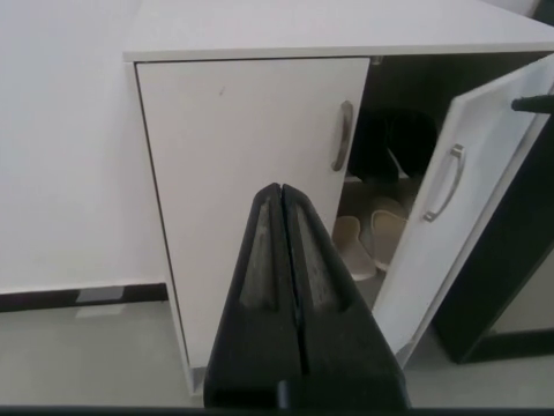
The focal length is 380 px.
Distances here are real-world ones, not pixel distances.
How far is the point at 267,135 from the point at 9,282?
2.601 feet

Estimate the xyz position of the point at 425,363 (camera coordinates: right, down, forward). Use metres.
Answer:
(0.369, 0.389, 0.958)

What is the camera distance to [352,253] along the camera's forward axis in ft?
2.354

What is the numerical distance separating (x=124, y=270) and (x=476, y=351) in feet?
2.918

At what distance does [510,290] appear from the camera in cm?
78.1

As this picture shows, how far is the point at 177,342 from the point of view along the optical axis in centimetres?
90.4

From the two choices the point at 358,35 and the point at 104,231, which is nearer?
the point at 358,35

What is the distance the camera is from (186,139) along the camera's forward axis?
0.430 meters

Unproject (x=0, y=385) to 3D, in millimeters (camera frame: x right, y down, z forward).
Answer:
(-613, 393, 779)

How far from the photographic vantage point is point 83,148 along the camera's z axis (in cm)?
68.4

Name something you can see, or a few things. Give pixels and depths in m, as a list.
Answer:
- floor (55, 358): 0.835 m

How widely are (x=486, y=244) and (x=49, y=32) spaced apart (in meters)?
0.912

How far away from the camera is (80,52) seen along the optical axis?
582 millimetres

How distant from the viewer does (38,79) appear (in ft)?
1.941

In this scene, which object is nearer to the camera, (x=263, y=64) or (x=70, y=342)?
(x=263, y=64)

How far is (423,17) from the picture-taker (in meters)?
0.530

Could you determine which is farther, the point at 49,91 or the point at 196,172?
the point at 49,91

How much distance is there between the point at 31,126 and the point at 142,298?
0.509m
